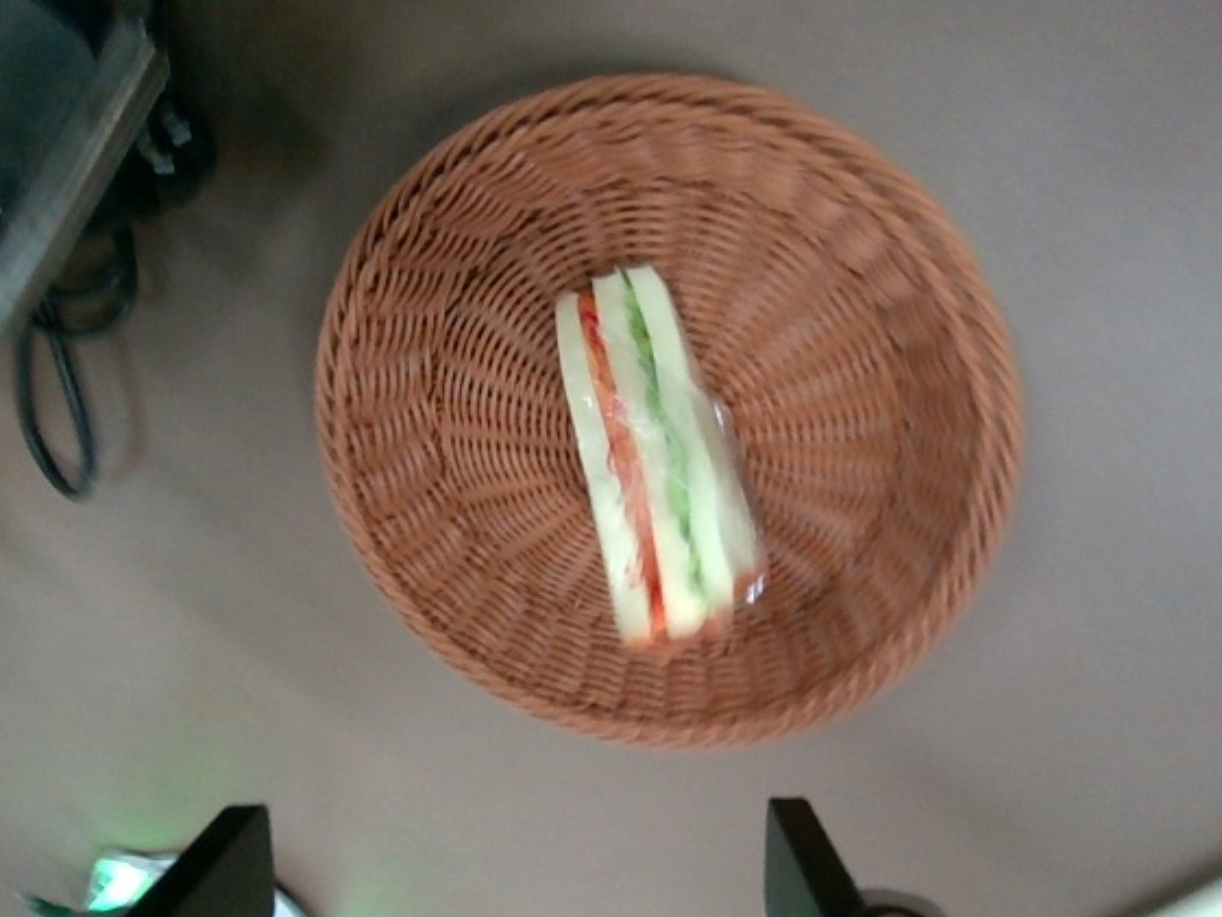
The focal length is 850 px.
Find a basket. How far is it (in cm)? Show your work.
Position in the image: (837, 310)
Endpoints: (373, 214), (961, 606)
Size in pixels = √((961 − 373)² + (606 − 214)²) = 707 px
True size ≈ 29.2 cm
Depth = focal length × true size ÷ size in pixels = 850 × 29.2 ÷ 707 = 35.1 cm
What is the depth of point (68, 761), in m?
0.574
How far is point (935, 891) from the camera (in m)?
0.499
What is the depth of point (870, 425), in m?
0.378
